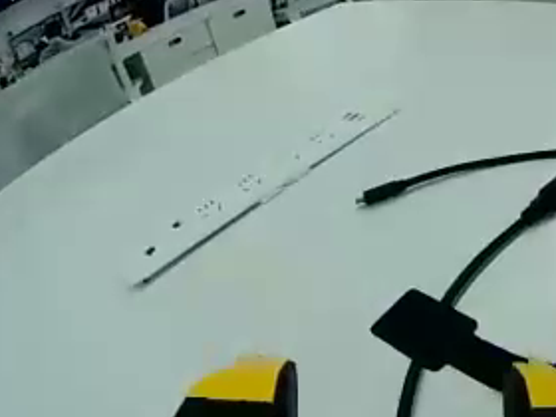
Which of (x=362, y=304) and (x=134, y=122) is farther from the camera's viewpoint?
(x=134, y=122)

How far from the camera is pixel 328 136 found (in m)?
0.399

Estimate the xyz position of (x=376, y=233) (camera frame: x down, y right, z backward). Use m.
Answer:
(0.016, 0.063, -0.267)

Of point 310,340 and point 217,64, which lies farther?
point 217,64

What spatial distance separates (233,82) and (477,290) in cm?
57.3

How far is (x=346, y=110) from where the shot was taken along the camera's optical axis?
0.432 m

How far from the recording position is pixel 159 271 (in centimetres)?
32.3

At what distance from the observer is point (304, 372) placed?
8.07 inches

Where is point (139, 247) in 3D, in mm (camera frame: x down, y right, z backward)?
(35, -122, -353)

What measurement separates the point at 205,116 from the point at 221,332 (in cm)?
39.6

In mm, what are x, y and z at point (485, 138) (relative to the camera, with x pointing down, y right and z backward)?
(-56, 166, -304)

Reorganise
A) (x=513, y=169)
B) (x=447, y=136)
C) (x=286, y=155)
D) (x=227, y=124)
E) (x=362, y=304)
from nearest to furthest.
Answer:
(x=362, y=304) < (x=513, y=169) < (x=447, y=136) < (x=286, y=155) < (x=227, y=124)

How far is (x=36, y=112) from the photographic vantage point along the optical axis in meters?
0.820

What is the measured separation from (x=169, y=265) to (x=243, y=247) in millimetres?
65

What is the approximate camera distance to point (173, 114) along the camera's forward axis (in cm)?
65.0

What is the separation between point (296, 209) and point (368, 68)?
0.286 m

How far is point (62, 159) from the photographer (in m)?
0.710

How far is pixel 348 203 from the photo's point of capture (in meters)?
0.304

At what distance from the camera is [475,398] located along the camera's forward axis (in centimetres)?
15.6

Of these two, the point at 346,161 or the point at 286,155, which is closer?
the point at 346,161

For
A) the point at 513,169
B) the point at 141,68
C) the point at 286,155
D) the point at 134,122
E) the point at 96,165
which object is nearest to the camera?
the point at 513,169

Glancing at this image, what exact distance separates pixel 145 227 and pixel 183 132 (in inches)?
8.41

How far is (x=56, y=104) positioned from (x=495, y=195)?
90.4 centimetres
